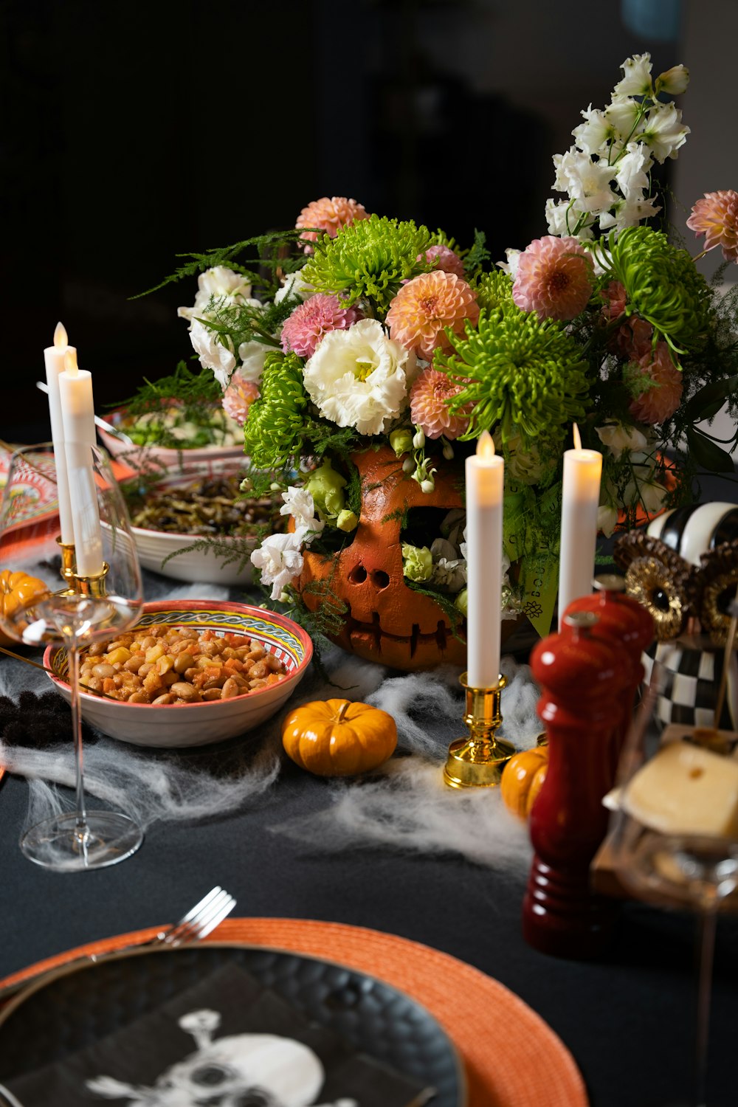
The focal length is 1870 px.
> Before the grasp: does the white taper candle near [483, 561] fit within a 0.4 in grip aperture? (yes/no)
No.
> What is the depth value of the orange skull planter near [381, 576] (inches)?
59.0
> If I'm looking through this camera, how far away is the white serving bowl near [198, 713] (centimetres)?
136.3
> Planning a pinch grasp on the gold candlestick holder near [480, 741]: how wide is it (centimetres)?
4.6
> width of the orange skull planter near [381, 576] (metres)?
0.174
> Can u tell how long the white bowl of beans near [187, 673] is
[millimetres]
193
